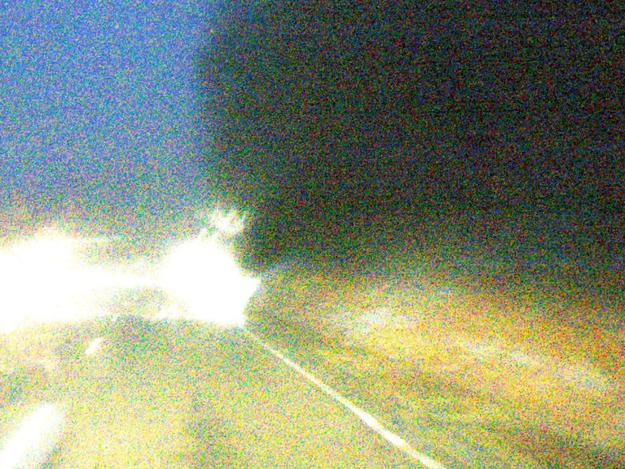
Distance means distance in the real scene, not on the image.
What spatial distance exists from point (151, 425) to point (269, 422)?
4.02 feet

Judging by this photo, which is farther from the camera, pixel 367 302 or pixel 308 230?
pixel 308 230

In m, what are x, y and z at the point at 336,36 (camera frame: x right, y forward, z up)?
(0.63, 30.20, 4.99)

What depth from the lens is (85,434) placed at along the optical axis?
10319mm

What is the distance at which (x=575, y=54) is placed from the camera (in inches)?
741

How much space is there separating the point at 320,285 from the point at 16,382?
2267cm

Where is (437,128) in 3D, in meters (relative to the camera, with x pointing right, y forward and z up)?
(2.85, 26.49, 2.31)

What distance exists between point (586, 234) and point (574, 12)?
3.56 meters

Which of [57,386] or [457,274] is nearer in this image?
[57,386]

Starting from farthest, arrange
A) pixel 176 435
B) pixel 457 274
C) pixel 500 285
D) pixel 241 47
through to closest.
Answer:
pixel 241 47 → pixel 457 274 → pixel 500 285 → pixel 176 435

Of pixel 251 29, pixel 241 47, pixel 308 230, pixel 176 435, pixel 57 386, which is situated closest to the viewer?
pixel 176 435

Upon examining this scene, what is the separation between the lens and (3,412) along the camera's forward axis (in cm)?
1161

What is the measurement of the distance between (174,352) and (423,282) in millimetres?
5612

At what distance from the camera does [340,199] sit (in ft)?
146

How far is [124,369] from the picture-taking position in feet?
54.8

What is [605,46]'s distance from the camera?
19.3m

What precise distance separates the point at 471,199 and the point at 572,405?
45.3ft

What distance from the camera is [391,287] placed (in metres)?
24.5

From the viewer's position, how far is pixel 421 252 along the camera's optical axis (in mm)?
26427

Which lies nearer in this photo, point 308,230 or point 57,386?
point 57,386

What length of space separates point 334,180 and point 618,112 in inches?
1098

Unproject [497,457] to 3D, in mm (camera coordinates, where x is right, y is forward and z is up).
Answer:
(1422, 8909, -1643)

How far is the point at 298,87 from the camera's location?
4007 cm
